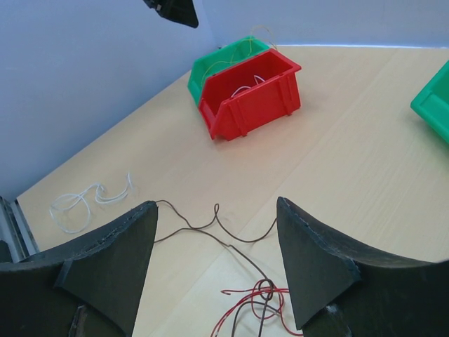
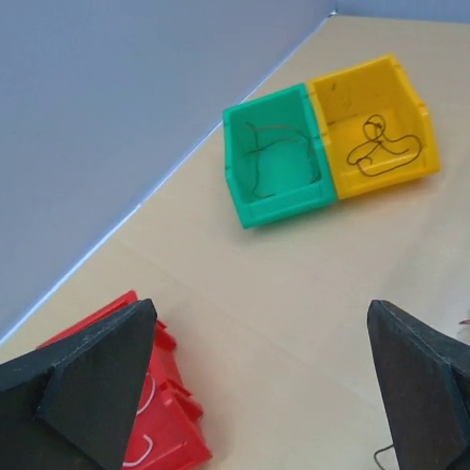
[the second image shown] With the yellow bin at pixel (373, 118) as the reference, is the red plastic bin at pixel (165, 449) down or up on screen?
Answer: down
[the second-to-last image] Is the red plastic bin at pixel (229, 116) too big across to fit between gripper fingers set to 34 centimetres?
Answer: no
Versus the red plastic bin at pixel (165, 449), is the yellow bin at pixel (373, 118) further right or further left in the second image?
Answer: right
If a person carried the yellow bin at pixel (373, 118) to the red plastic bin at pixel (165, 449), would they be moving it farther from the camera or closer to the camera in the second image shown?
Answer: closer
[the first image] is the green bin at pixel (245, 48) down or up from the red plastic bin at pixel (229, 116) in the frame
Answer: up
